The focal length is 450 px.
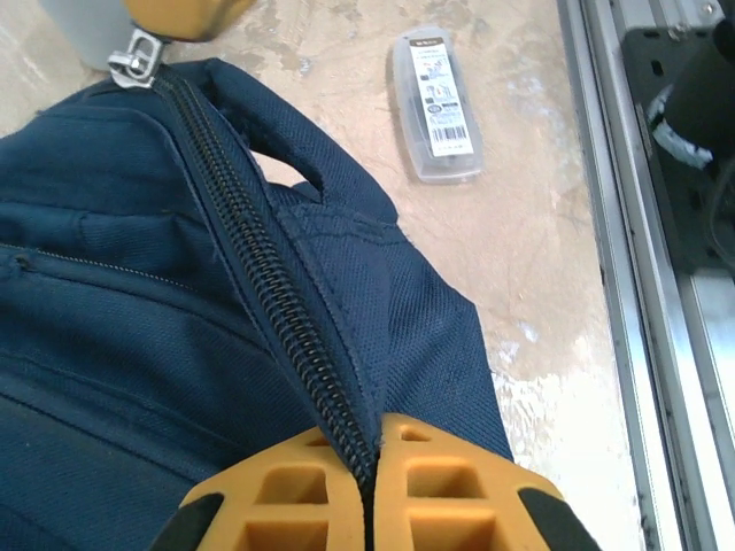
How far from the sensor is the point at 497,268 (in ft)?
0.850

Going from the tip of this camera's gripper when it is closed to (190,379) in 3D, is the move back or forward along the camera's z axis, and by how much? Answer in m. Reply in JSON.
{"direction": "forward", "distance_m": 0.063}

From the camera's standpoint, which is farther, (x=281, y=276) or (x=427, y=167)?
(x=427, y=167)

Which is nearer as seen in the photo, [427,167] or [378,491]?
[378,491]

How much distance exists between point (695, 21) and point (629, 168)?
159mm

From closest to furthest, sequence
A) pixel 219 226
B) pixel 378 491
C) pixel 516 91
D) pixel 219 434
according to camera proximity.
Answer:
pixel 378 491 → pixel 219 226 → pixel 219 434 → pixel 516 91

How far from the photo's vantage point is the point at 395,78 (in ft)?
1.069

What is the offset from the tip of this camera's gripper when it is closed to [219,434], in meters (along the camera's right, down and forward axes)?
(-0.051, 0.020, 0.061)

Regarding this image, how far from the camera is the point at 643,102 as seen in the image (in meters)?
0.294

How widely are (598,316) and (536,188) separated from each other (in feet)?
0.290

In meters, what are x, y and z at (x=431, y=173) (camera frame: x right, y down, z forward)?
(0.042, -0.063, 0.281)

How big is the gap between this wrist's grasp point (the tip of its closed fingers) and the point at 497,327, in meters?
0.166

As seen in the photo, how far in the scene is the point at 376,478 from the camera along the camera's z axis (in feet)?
0.218

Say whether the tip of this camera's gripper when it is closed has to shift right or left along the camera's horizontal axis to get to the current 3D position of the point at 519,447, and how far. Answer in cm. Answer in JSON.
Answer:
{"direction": "right", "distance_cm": 7.3}

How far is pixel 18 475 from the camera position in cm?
15.7

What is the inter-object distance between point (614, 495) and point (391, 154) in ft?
0.750

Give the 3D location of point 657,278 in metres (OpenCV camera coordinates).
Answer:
(0.162, 0.002, 0.246)

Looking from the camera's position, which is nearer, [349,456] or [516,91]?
[349,456]

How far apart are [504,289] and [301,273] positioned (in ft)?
0.628

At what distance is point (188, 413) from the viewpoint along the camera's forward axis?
0.517 ft

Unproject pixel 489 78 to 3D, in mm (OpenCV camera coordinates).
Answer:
(93, -145, 329)

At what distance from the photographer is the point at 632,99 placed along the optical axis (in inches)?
12.00

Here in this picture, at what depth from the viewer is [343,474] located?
2.67 inches

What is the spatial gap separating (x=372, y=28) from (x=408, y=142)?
0.455 ft

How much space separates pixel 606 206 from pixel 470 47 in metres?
0.166

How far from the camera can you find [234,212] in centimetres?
9.0

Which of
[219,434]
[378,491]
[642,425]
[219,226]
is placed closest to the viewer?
[378,491]
